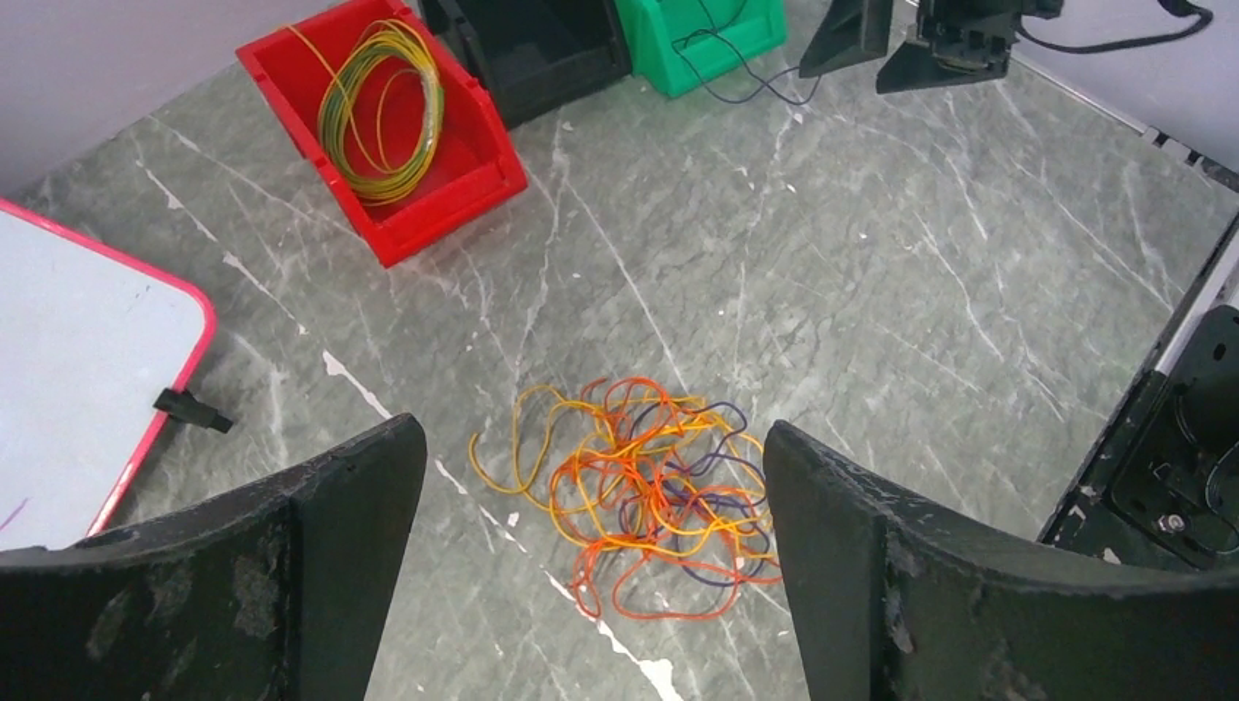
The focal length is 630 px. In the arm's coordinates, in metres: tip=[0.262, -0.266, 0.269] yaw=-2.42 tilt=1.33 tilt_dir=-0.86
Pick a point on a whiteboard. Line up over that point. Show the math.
Whiteboard: pixel (105, 322)
Spot straight below the gripper: (591, 564)
Error right in the picture ≈ -0.278 m
Error up in the picture ≈ 0.118 m
Picture right, in the arm's axes = (cos(yaw), sin(yaw)) = (cos(-2.42), sin(-2.42)) = (-0.751, -0.661)
Picture up, in the arm's axes = (-sin(yaw), cos(yaw)) = (0.661, -0.751)
Move = error right · picture right + error up · picture up = -0.278 · (-0.751, -0.661) + 0.118 · (0.661, -0.751) = (0.287, 0.095) m
Goal = tip + move = (0.262, -0.266) + (0.287, 0.095) = (0.549, -0.171) m
Distance to move = √(0.287² + 0.095²) = 0.302 m
Lined up to begin with (within 0.02 m)? 0.302 ≥ 0.02, so no
